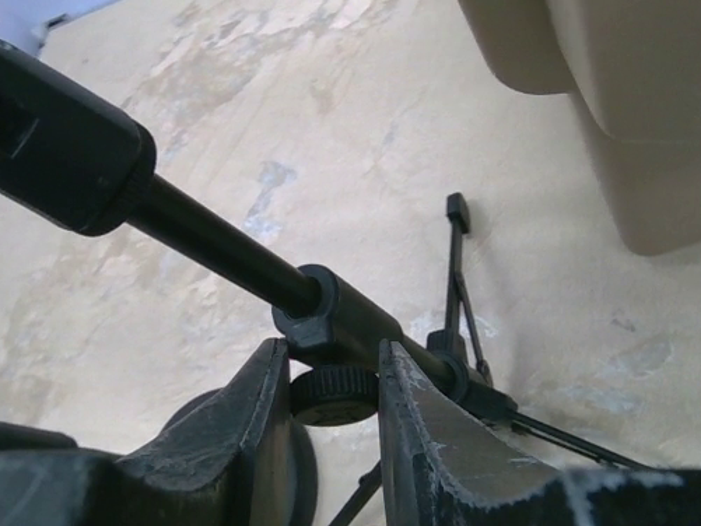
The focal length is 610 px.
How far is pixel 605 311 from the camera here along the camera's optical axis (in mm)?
268

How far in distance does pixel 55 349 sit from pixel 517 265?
1.109 ft

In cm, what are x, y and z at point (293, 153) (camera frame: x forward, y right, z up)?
(40.3, -3.8, 7.2)

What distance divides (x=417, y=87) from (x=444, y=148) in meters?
0.053

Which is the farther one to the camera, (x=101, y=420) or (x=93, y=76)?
(x=93, y=76)

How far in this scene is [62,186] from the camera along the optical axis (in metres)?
0.104

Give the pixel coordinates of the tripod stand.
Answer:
(213, 241)

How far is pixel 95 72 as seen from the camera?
1.895ft

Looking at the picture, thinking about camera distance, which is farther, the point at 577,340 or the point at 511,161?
the point at 511,161

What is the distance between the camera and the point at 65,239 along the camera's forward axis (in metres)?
0.491

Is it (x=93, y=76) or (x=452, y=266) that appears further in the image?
(x=93, y=76)

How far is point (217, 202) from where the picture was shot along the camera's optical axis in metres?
0.418

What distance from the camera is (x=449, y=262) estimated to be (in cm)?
30.7

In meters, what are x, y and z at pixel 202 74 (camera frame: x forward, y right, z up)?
(0.489, -0.119, 0.150)

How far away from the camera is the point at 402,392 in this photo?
111 millimetres

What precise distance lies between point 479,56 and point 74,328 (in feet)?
1.098

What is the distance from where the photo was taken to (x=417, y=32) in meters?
0.391

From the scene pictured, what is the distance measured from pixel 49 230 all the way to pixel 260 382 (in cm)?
46.7
